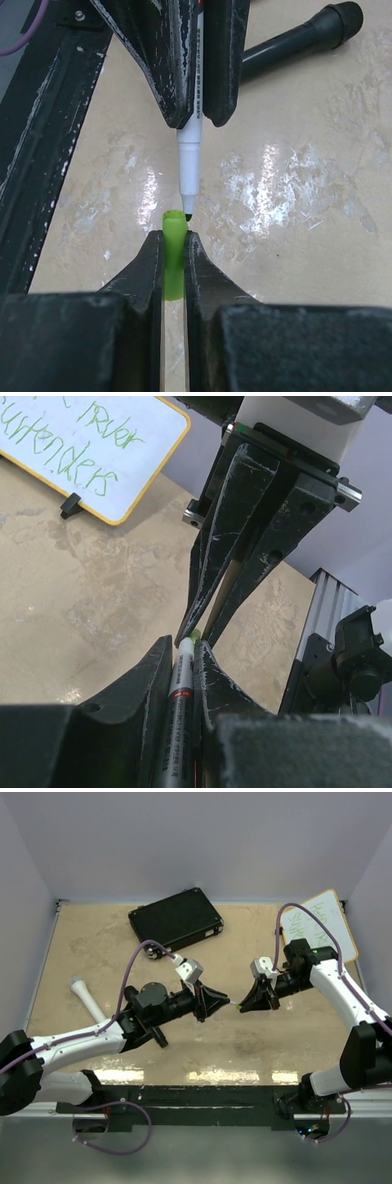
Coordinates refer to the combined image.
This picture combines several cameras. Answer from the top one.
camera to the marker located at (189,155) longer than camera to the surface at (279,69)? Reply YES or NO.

NO.

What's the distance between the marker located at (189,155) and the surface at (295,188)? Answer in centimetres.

My estimate is 25.2 centimetres.

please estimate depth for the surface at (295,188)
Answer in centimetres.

Close to 34.9 centimetres.

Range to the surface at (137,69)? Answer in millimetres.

About 413 millimetres from the camera.

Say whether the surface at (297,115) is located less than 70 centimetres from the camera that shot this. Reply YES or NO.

YES.

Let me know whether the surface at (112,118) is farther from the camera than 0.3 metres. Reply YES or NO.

YES.

